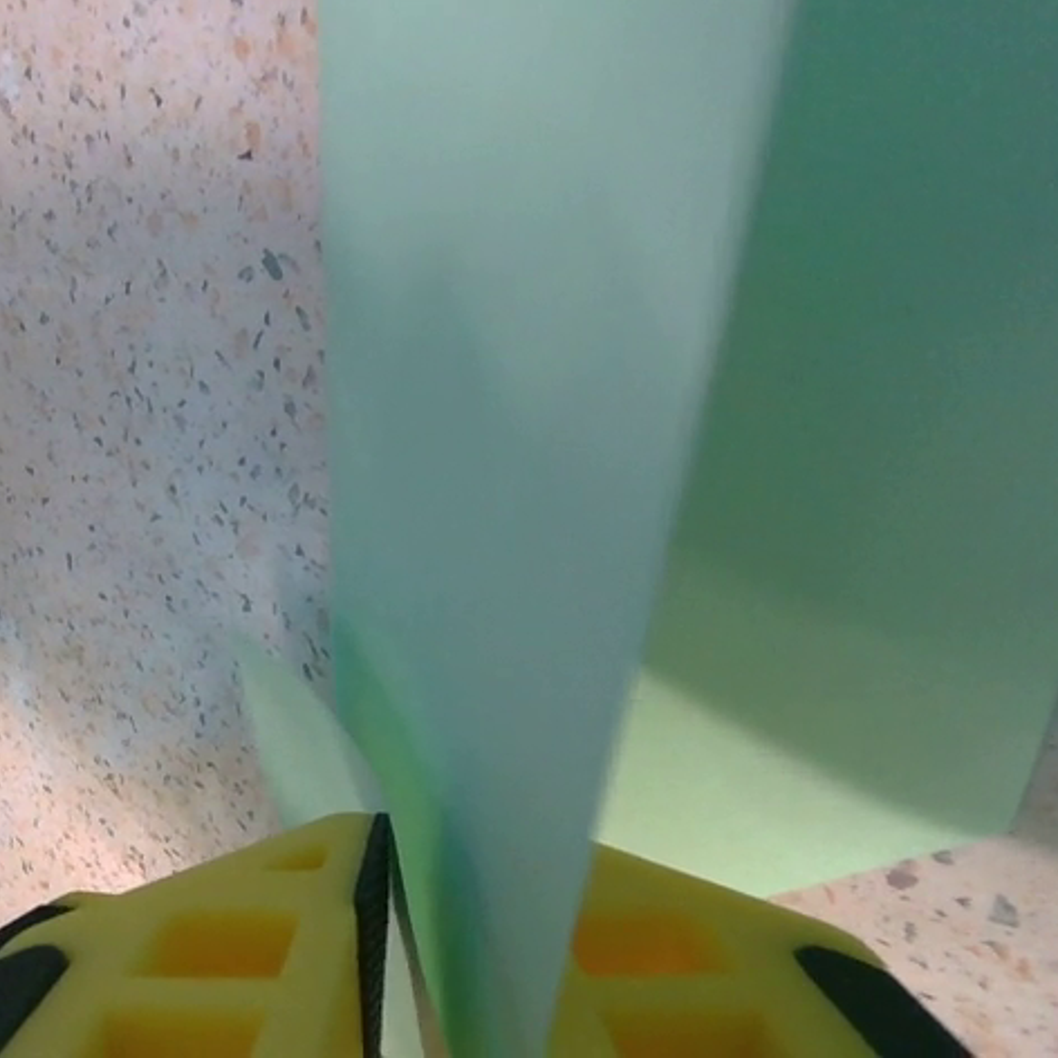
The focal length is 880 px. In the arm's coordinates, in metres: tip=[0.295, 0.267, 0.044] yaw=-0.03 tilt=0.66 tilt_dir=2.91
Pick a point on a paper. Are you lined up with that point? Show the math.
Paper: pixel (539, 149)
Where the gripper would land, going straight down: (424, 855)
Gap right in the picture ≈ -0.006 m (measured parallel to the ground, though from here the point appears right of the landing spot)
Gap up in the picture ≈ 0.071 m
Picture right, in the arm's axes = (cos(yaw), sin(yaw)) = (cos(-0.03), sin(-0.03)) = (1.000, -0.030)
Picture up, in the arm's axes = (-sin(yaw), cos(yaw)) = (0.030, 1.000)
Move = gap right × picture right + gap up × picture up = -0.006 × (1.000, -0.030) + 0.071 × (0.030, 1.000) = (-0.004, 0.071) m
Target = tip + move = (0.295, 0.267) + (-0.004, 0.071) = (0.291, 0.338) m
Length of the move = √((-0.004)² + 0.071²) = 0.071 m
Lined up (within 0.02 m)? 0.071 ≥ 0.02, so no
